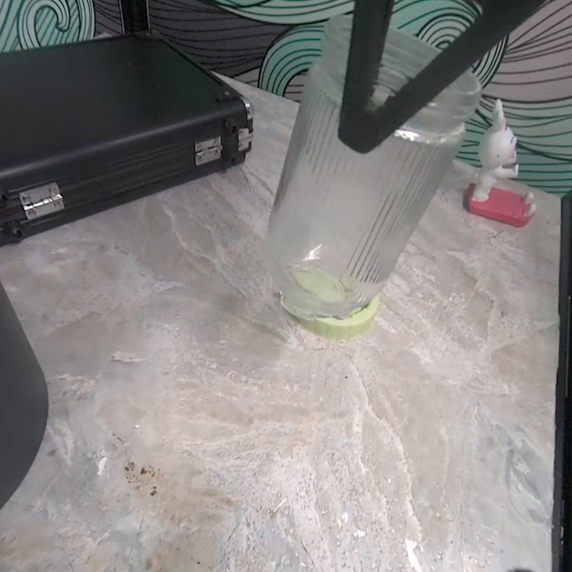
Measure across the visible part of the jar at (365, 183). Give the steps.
Real size ≈ 7.4 cm
Edge pixels: (288, 151), (425, 209)
Size in pixels = √((425 - 288)² + (209 - 151)²) = 149 px
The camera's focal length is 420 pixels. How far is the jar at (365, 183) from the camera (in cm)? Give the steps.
Depth = focal length · real size / size in pixels = 420 · 7.4 / 149 = 20.9 cm
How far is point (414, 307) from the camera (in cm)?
39.2
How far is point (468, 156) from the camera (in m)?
0.617
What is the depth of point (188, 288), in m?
0.371
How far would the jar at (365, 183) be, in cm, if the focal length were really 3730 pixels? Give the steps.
Depth = focal length · real size / size in pixels = 3730 · 7.4 / 149 = 185.2 cm
